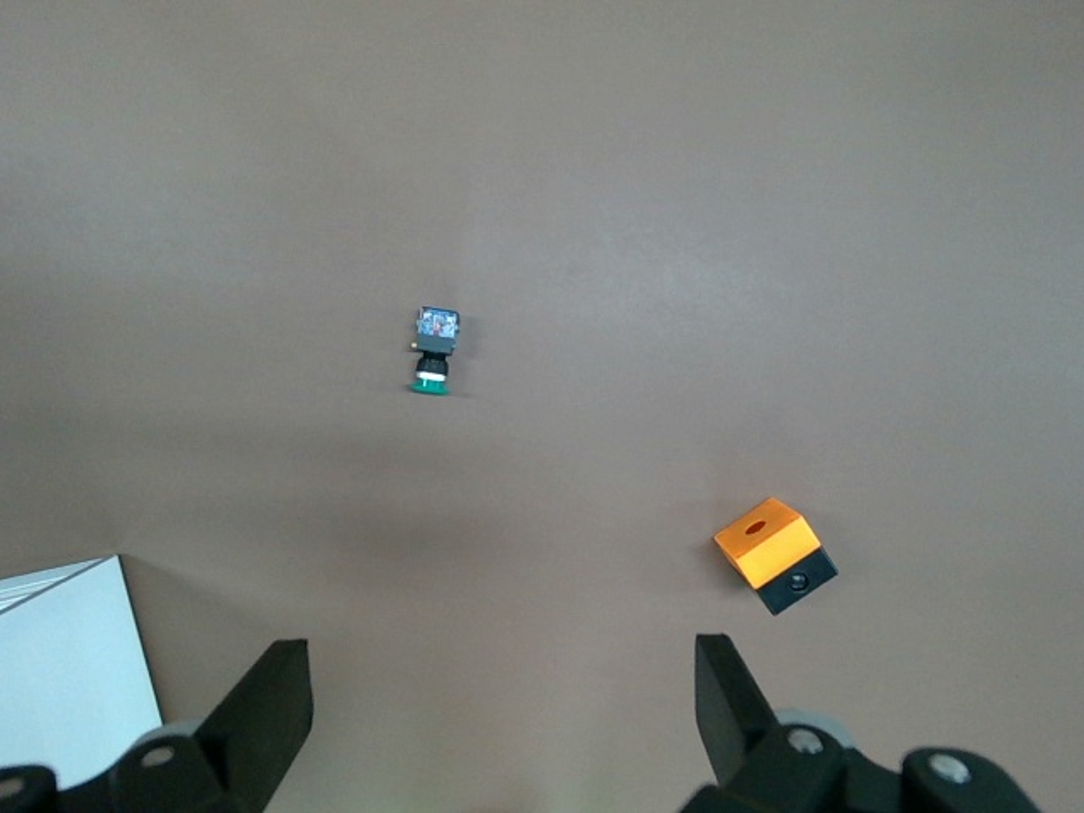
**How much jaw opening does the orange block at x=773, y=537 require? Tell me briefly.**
The breadth of the orange block at x=773, y=537 is about 7.6 cm.

